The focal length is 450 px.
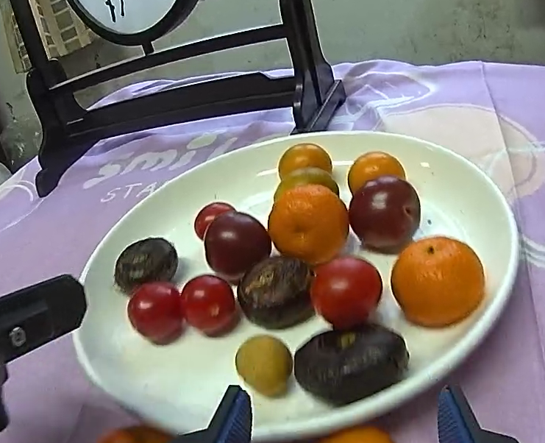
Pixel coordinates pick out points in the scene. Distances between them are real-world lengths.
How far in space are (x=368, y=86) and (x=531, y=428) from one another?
1.326 feet

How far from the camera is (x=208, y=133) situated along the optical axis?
487mm

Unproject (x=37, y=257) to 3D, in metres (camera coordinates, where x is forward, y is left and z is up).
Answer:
(0.379, 0.218, -0.026)

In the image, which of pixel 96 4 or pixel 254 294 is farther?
pixel 96 4

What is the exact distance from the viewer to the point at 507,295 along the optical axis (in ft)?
0.57

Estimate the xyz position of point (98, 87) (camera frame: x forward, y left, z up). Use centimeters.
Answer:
(126.9, 53.4, 41.4)

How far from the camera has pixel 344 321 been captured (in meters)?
0.19

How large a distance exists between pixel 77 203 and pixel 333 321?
1.118 ft

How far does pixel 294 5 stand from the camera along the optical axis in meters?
0.37

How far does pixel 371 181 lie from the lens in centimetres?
25.4

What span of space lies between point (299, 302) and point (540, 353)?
11.9 centimetres

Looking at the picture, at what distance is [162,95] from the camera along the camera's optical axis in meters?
0.49

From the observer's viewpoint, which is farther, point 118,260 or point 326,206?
point 118,260

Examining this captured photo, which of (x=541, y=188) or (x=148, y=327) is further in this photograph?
(x=541, y=188)

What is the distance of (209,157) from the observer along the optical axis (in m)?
0.43

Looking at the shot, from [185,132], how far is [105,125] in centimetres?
11.2

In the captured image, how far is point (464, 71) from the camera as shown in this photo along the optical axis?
0.44 m
